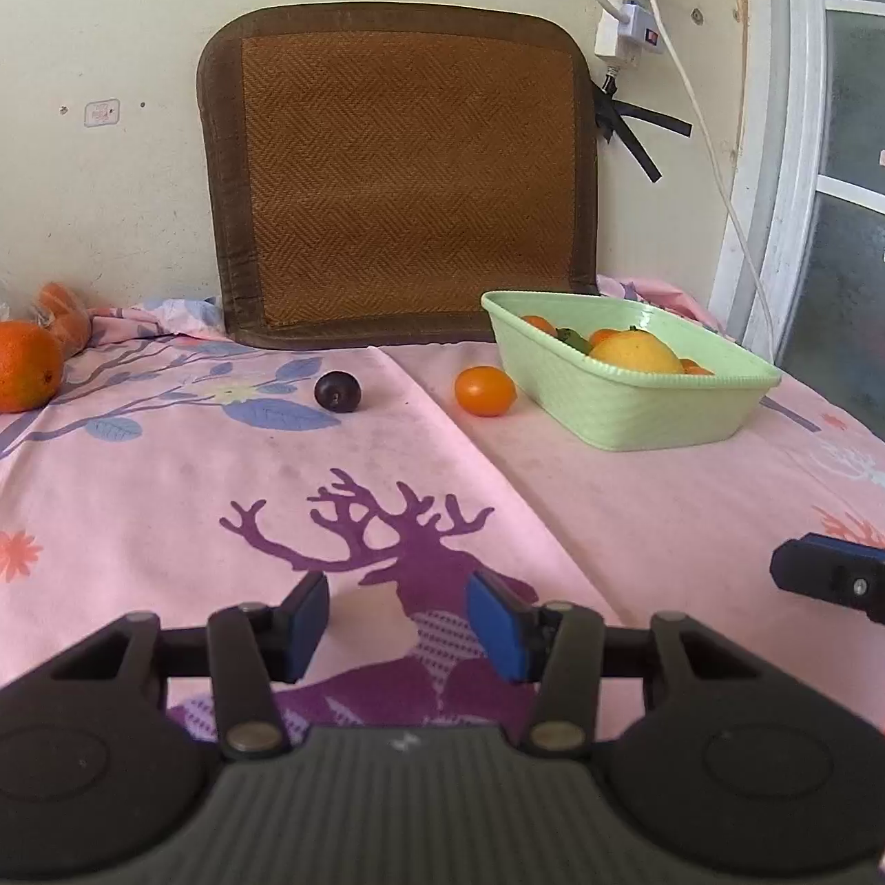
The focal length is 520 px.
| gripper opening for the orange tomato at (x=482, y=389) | 3.5 centimeters. |
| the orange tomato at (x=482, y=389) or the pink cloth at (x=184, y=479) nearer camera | The pink cloth. |
